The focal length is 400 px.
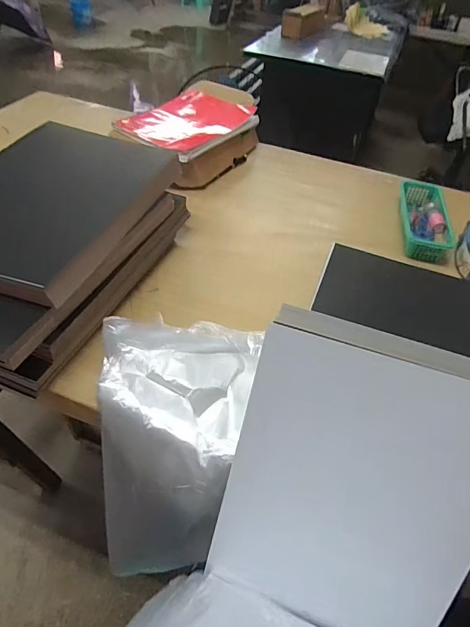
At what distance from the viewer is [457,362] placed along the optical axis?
0.369 metres

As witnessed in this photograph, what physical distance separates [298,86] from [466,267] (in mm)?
2127

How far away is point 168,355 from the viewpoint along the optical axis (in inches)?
20.49

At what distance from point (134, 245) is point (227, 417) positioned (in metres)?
0.302

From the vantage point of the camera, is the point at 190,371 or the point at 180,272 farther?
the point at 180,272

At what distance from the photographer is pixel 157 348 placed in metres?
0.518

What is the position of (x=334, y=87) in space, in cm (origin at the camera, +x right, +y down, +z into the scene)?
(59.5, -135.1, 238.2)

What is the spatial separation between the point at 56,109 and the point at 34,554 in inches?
53.05

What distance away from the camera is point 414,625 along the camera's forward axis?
433mm

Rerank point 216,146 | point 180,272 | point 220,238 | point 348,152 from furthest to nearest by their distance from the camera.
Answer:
point 348,152 > point 216,146 > point 220,238 > point 180,272

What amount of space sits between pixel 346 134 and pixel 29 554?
2629 mm

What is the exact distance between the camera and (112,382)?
0.494 meters

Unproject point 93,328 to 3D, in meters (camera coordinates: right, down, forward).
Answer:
(-0.207, 0.022, 0.581)

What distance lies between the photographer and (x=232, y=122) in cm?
100.5

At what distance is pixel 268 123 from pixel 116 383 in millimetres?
2512

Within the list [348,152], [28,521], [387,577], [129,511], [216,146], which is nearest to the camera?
[387,577]

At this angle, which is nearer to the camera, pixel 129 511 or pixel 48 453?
pixel 129 511

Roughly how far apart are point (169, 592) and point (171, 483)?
4.43 inches

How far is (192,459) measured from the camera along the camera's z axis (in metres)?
0.472

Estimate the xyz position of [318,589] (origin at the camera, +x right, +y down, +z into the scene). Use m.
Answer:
(0.098, 0.323, 0.466)

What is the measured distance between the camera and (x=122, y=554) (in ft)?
1.633

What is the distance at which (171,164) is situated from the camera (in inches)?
28.38

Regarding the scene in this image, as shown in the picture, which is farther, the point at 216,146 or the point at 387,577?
the point at 216,146
